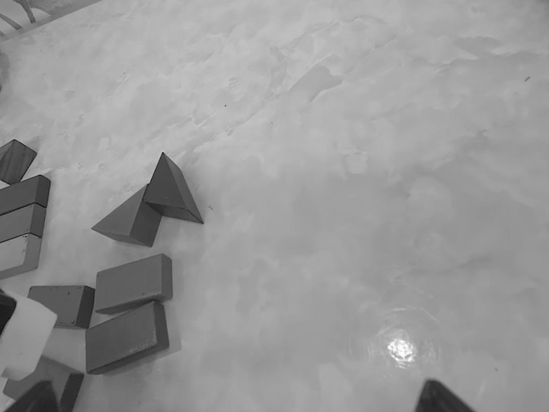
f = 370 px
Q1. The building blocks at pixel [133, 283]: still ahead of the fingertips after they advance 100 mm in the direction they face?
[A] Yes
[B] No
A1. [A]

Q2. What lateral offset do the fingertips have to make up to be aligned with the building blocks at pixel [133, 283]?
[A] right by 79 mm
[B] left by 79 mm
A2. [B]

